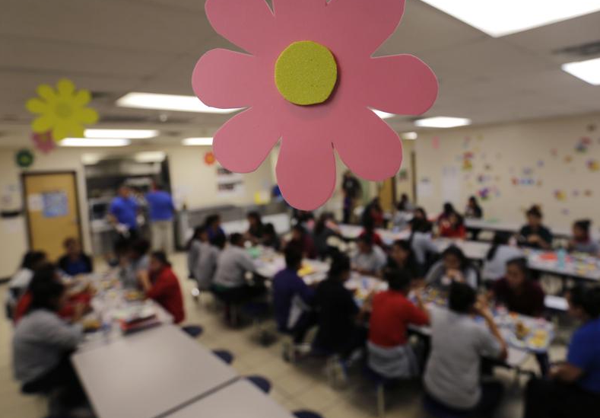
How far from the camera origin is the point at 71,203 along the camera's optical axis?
8512 mm

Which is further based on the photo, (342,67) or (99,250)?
(99,250)

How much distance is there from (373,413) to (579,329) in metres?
1.70

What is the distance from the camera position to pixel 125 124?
17.0 feet

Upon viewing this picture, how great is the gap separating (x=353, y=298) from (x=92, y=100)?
10.1 ft

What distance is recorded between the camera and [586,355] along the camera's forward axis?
2.14 m

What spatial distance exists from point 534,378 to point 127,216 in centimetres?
729

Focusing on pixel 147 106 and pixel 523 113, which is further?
pixel 523 113

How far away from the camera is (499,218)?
7.82 metres

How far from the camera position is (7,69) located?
2.43 meters

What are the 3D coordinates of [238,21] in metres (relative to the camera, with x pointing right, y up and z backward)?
(-0.12, 0.37, -0.72)

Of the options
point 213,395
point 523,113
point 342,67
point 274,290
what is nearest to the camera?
point 342,67

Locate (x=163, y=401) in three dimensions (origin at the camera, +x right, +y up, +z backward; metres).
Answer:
(-0.76, -1.07, -2.16)

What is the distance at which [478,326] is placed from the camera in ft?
7.37

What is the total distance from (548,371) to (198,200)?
27.7 feet

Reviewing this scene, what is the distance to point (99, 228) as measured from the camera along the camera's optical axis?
28.4 feet

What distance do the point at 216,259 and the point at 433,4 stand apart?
4.07 meters

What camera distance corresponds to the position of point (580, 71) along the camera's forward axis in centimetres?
292

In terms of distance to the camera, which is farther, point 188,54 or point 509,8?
point 188,54

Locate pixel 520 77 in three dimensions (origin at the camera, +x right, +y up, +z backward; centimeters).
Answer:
(201, 120, -311)

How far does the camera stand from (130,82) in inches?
115

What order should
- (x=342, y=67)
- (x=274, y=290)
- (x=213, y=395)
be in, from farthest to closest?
(x=274, y=290) → (x=213, y=395) → (x=342, y=67)

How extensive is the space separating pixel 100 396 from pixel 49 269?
1.96 metres
